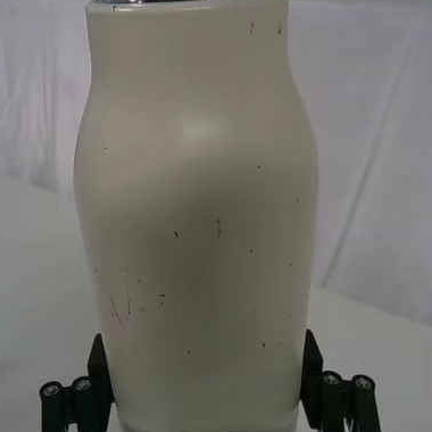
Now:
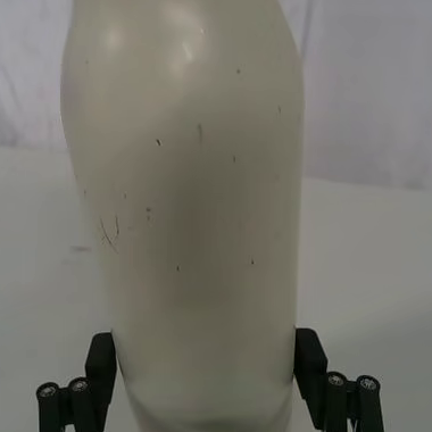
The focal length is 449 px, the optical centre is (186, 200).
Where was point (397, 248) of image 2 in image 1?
[406, 380]
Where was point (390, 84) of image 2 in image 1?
[425, 237]
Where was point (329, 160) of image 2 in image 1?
[363, 284]
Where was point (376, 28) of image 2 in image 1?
[421, 193]
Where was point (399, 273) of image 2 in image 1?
[404, 402]
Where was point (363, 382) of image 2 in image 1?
on the gripper
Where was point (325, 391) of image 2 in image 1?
on the gripper
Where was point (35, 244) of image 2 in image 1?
hidden
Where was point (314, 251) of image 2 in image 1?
[339, 367]
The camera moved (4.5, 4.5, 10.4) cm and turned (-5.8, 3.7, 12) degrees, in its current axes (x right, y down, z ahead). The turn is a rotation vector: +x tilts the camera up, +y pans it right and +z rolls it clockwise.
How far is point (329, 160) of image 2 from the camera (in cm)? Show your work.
Match in image 1: (363, 284)
Lens distortion: small
Corrected for the turn = (363, 284) rotated by (5.8, -3.7, -12) degrees = (337, 202)
Parallax in y = 202 - 160 = 42 px
Pixels from centre = 202 - 200 = 2 px
Depth = (focal length * move down - pixels from centre * move ahead) / parallax = (449 * 4.5 - 2 * 10.4) / 42 = (2020.5 - 20.8) / 42 = 1999.7 / 42 = 47.6 cm
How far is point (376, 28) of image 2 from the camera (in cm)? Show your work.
Match in image 1: (421, 193)
Lens distortion: small
Corrected for the turn = (421, 193) rotated by (5.8, -3.7, -12) degrees = (377, 104)
Parallax in y = 104 - 28 = 76 px
Pixels from centre = 104 - 200 = -96 px
Depth = (focal length * move down - pixels from centre * move ahead) / parallax = (449 * 4.5 - (-96) * 10.4) / 76 = (2020.5 - (-998.4)) / 76 = 3018.9 / 76 = 39.7 cm
